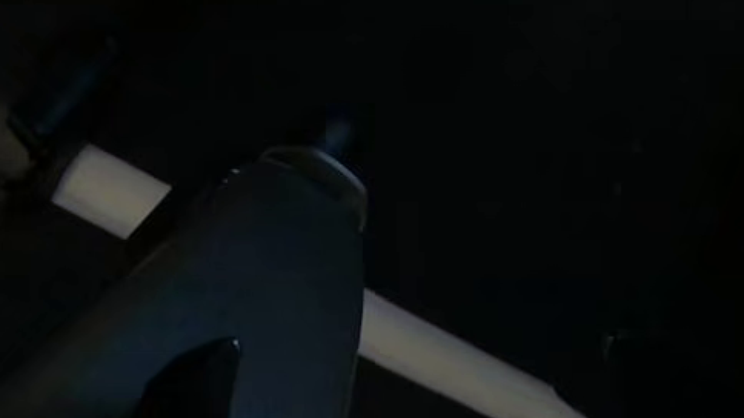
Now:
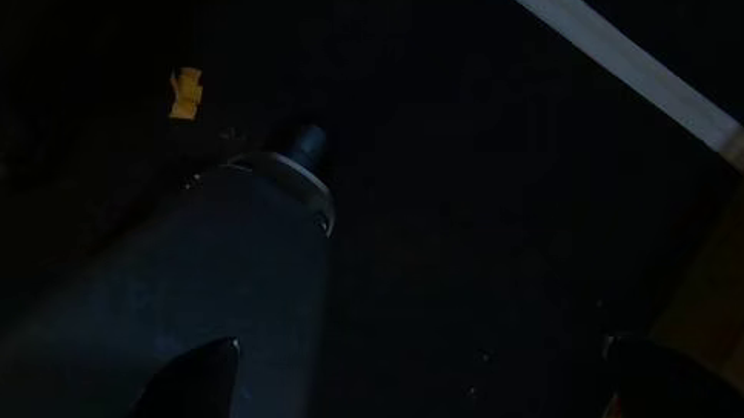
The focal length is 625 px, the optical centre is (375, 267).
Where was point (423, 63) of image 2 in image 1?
out of view
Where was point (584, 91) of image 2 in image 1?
out of view
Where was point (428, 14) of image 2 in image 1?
out of view
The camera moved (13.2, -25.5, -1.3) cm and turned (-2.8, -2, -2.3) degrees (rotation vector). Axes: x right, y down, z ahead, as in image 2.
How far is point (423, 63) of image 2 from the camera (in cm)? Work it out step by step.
Same point in image 1: out of view, so can't triangulate
Depth ≈ 55.8 cm
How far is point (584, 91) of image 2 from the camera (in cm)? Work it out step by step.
Same point in image 1: out of view, so can't triangulate
Depth ≈ 57.4 cm
